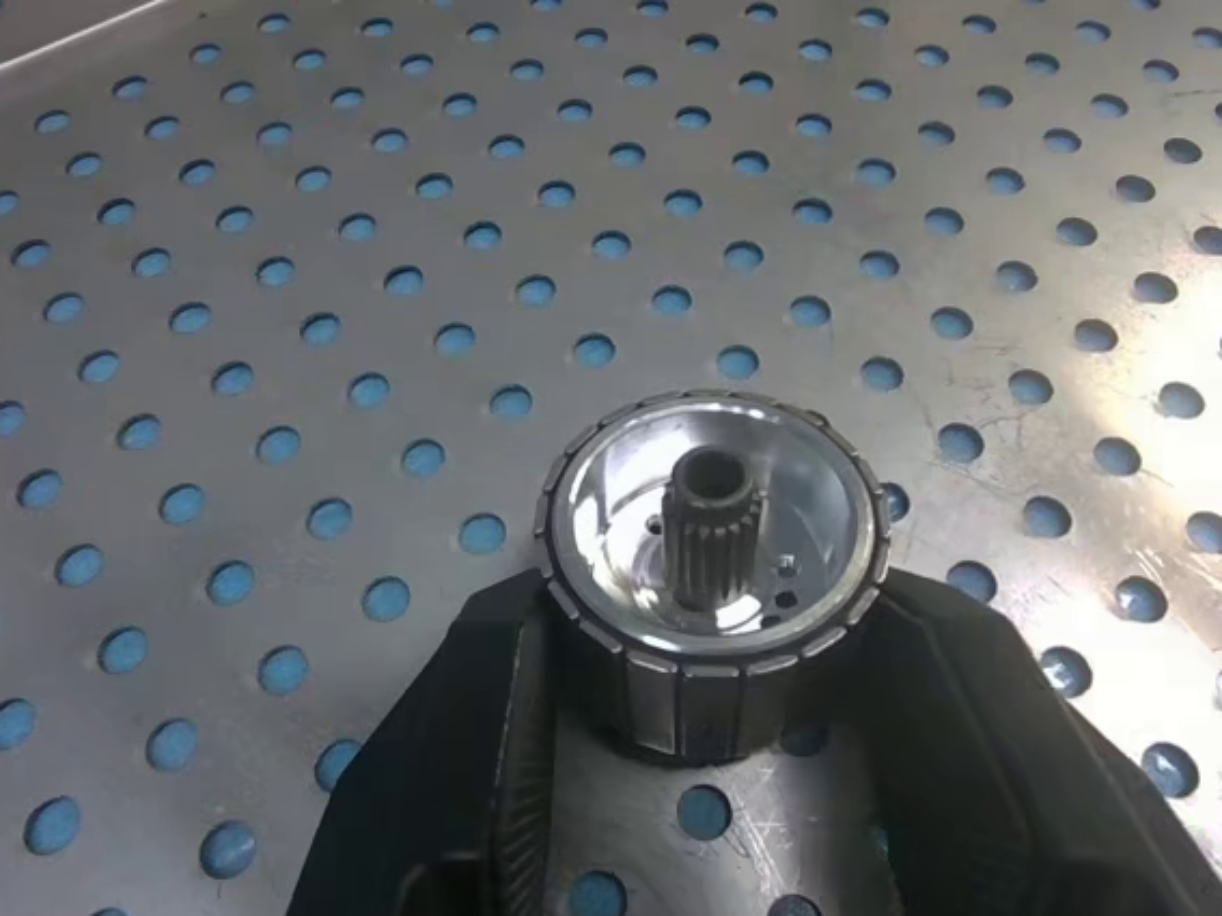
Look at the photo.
The width of the metal rollers at 707,567 is 38 mm.
In camera coordinates, the metal rollers at 707,567 has a depth of 91 mm.
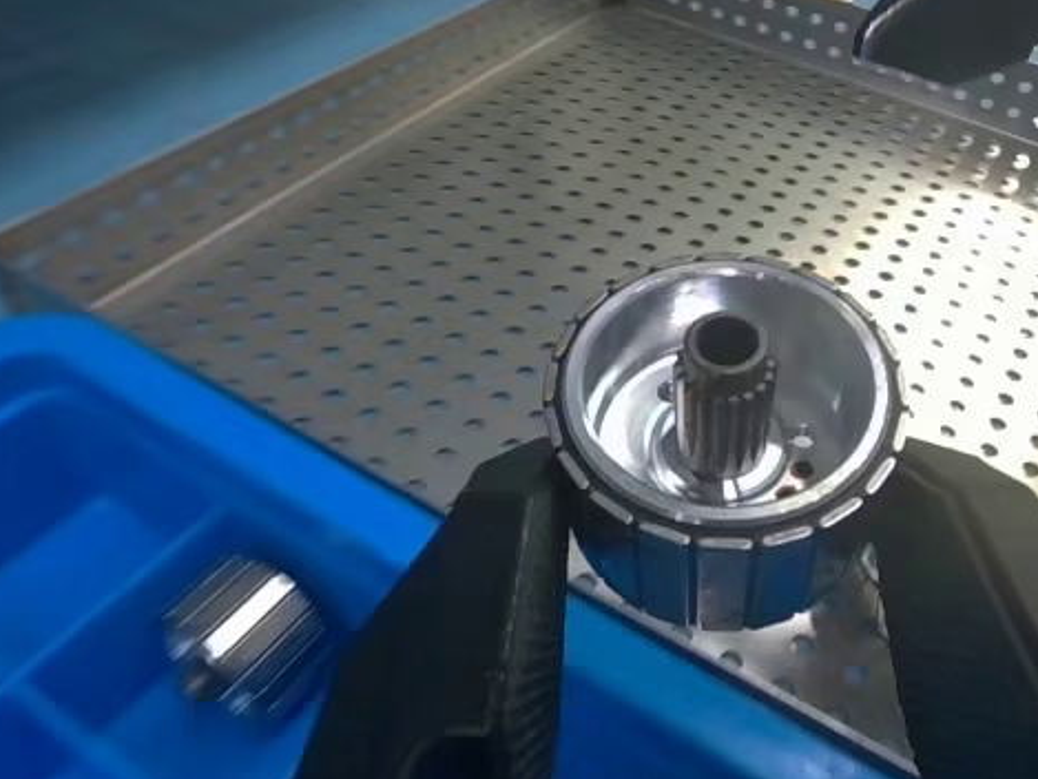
The width of the roller at 722,434 is 35 mm.
In camera coordinates, the roller at 722,434 has a depth of 88 mm.
